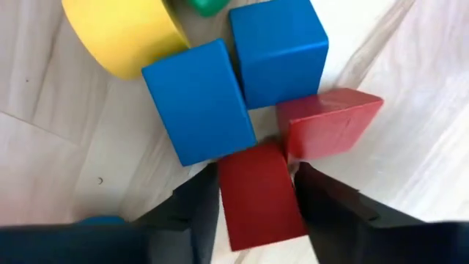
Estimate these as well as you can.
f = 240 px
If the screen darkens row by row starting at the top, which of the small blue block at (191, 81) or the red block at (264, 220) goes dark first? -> the small blue block
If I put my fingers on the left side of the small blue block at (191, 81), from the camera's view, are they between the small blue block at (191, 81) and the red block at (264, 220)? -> no
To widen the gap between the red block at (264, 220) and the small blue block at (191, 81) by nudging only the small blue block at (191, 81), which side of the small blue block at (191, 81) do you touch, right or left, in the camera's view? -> right
